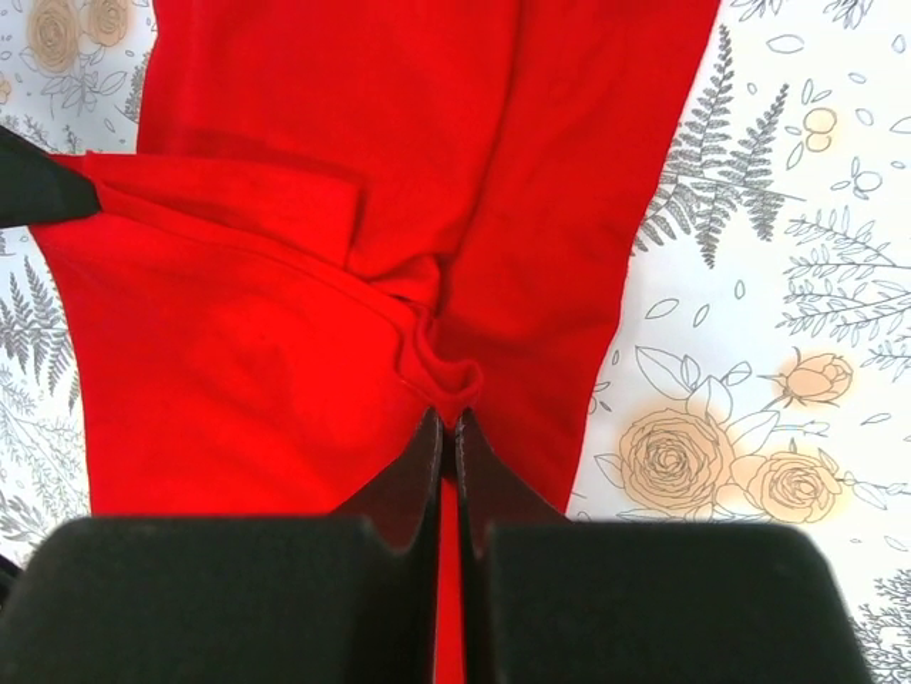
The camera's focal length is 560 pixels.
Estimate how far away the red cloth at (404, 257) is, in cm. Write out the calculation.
True span ≈ 23.3 cm
Endpoints: (47, 257), (627, 257)
Span in pixels = 627 − 47 = 580 px
Depth = focal length × true span ÷ span in pixels = 560 × 23.3 ÷ 580 = 22.5 cm
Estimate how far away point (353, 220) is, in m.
0.21
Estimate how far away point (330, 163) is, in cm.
22.3
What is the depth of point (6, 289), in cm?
33.5
